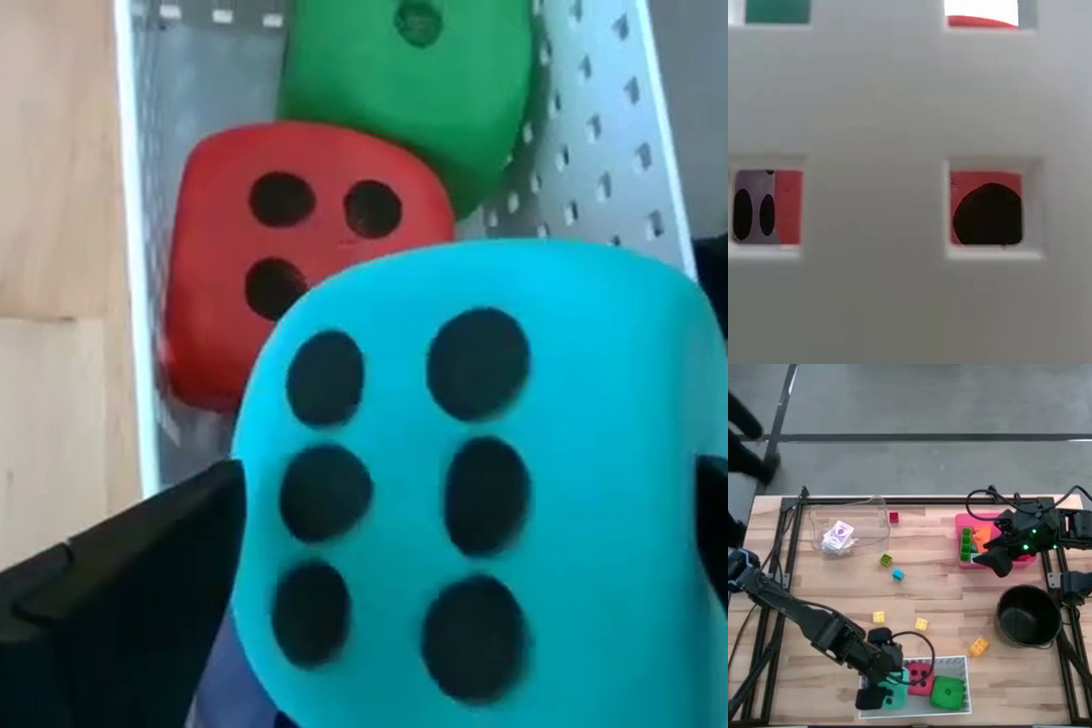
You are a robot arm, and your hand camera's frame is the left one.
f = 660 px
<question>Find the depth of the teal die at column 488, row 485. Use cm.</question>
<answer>approximately 9.2cm</answer>
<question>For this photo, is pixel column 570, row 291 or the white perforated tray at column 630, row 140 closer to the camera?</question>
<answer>pixel column 570, row 291</answer>
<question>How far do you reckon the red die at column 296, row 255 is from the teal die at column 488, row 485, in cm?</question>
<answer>approximately 10.7cm</answer>
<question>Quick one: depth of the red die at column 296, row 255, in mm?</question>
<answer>approximately 181mm</answer>
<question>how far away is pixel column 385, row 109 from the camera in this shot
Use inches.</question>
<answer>approximately 7.8in</answer>
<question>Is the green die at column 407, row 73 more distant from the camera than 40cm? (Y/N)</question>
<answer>N</answer>
